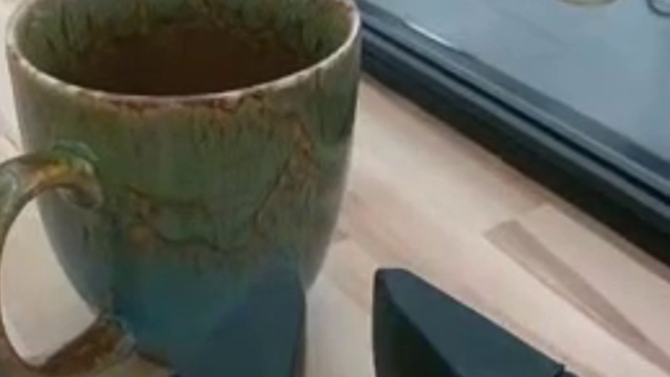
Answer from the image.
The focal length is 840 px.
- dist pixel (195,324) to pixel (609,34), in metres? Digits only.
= 2.780
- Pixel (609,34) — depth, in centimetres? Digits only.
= 280.8
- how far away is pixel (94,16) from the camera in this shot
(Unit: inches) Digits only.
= 10.3
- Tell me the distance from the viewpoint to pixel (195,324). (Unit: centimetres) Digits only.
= 24.4
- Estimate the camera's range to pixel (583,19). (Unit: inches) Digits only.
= 115.0
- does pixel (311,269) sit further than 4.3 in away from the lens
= Yes
